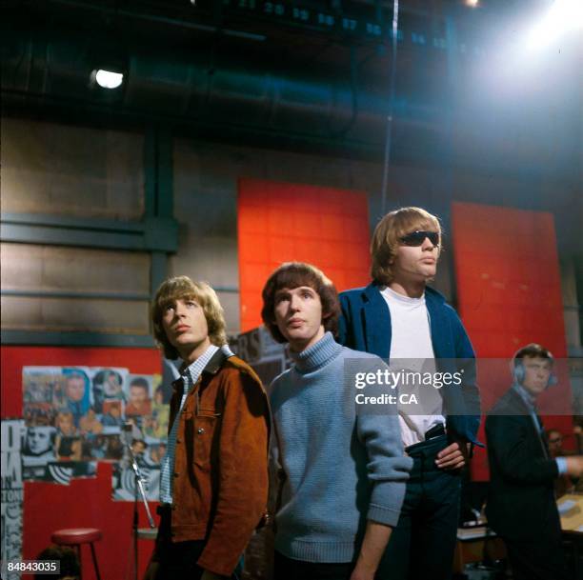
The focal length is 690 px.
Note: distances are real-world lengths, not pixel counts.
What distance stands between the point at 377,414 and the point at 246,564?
5.52 ft

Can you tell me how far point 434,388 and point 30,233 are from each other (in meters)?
3.09

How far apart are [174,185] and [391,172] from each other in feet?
5.15

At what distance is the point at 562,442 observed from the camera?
5.70 feet

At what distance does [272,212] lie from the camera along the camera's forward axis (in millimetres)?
3828

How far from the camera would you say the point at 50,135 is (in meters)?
4.07

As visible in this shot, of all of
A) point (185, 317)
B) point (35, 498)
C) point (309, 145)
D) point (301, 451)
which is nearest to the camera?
point (301, 451)

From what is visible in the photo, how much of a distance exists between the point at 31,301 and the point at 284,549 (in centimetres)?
295

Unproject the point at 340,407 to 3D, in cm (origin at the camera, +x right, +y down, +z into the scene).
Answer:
(10, 24, 139)

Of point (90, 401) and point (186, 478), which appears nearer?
point (186, 478)

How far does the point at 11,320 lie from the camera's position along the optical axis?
386 centimetres

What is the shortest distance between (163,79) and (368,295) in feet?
8.57

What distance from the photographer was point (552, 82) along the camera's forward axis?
7.06 feet

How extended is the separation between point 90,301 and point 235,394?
2.70 metres

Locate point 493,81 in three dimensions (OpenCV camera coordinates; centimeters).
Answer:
(76, -78, 258)

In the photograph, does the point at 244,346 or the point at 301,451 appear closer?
the point at 301,451

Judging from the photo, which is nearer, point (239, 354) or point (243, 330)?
point (239, 354)

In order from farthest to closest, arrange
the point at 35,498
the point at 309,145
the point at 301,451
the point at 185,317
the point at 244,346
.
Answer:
1. the point at 309,145
2. the point at 35,498
3. the point at 244,346
4. the point at 185,317
5. the point at 301,451

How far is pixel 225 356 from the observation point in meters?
1.65

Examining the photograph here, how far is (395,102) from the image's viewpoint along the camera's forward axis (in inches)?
153

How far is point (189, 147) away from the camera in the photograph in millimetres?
4379

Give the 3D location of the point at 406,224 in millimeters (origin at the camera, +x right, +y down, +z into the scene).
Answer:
(263, -151, 1575)

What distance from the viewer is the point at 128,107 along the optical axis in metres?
3.84
